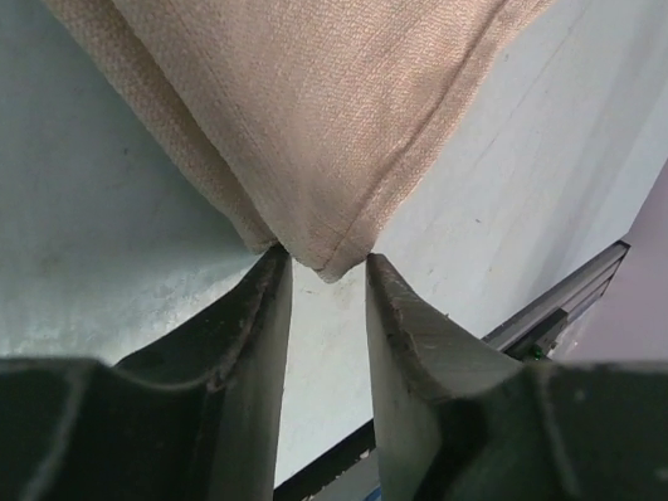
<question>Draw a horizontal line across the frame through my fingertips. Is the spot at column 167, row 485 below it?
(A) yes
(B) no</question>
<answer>(A) yes</answer>
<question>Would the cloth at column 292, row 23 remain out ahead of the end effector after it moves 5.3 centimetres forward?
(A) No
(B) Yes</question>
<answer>(A) No</answer>
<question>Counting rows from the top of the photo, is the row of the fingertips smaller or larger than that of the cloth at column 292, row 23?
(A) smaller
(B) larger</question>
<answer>(B) larger</answer>
